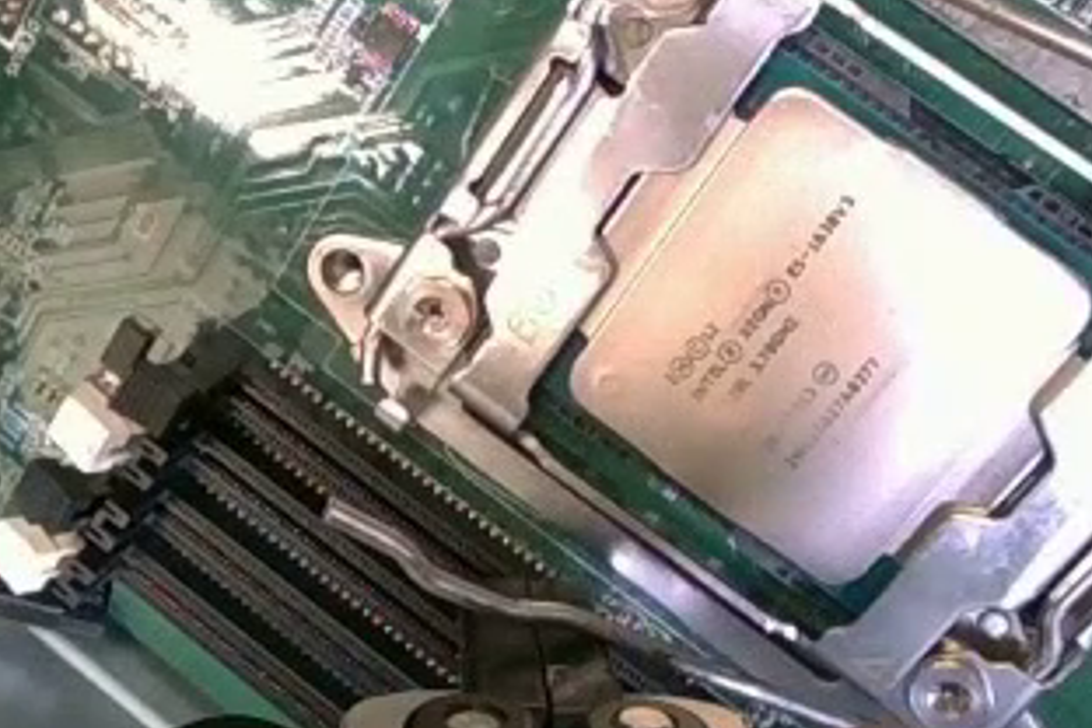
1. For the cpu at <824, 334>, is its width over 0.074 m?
nope
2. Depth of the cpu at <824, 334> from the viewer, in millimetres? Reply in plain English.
The camera sees the cpu at <824, 334> at a depth of 141 mm.
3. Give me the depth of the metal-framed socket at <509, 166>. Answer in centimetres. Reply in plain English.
The estimated depth of the metal-framed socket at <509, 166> from the camera is 15.0 cm.
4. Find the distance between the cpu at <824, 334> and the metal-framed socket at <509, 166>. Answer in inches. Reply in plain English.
Taking depth into account, the cpu at <824, 334> and the metal-framed socket at <509, 166> are 1.5 in apart.
